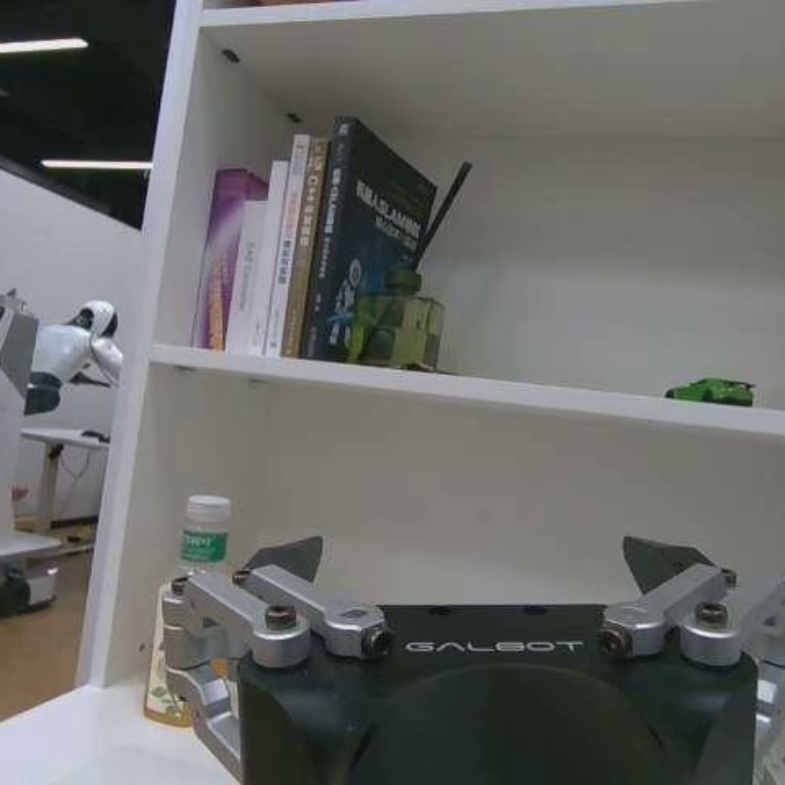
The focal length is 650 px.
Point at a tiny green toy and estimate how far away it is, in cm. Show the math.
Location: (712, 391)
Opposite edges: (680, 387), (753, 394)
Size in pixels = √((753 − 680)² + (394 − 387)²) = 73 px
Physical size ≈ 5.8 cm
Distance from the camera = focal length × physical size / size in pixels = 650 × 5.8 / 73 = 51.6 cm
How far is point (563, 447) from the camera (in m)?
0.76
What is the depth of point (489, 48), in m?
0.62
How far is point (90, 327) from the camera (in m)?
3.06
